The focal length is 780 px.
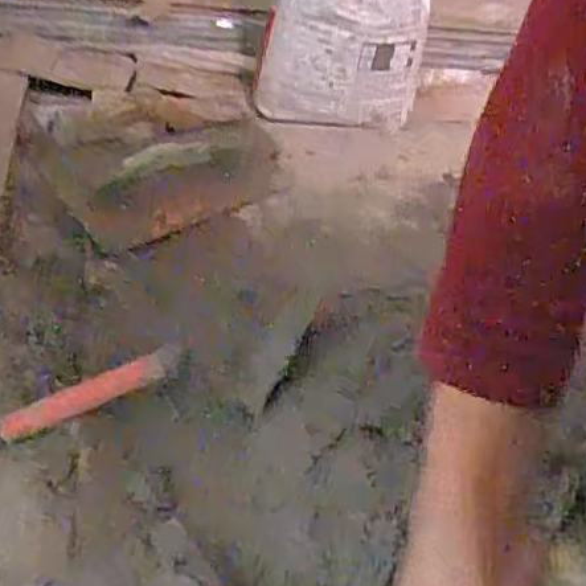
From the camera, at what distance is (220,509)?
0.641 metres

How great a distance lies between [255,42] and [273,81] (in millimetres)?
141

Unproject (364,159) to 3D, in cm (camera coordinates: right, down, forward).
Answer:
(10.6, -19.9, 113.8)

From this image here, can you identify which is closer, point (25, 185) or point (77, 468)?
point (77, 468)

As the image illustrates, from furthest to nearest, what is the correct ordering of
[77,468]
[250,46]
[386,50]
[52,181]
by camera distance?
[250,46] → [386,50] → [52,181] → [77,468]

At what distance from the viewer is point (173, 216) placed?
2.825 ft

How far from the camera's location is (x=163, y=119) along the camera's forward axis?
0.956 meters

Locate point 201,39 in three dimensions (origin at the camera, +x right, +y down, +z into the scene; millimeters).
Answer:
(-135, -378, 1144)

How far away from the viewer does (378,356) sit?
706 mm

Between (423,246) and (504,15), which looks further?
(504,15)

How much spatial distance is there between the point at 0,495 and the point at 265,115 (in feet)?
2.103

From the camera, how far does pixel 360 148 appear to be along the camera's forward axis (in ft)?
3.683

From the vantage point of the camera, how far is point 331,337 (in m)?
0.705

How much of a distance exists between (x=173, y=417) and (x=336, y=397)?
14.2 centimetres

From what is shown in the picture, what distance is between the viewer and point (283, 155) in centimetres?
101.5

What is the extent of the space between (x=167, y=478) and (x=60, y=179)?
0.400 m

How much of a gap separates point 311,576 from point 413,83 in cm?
75.0

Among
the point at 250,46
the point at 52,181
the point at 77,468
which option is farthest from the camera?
the point at 250,46

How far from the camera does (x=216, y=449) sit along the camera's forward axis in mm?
672

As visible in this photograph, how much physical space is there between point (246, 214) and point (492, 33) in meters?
0.570

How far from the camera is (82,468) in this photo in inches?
26.17

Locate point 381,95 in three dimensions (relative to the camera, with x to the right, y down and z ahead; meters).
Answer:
(0.127, -0.282, 1.089)
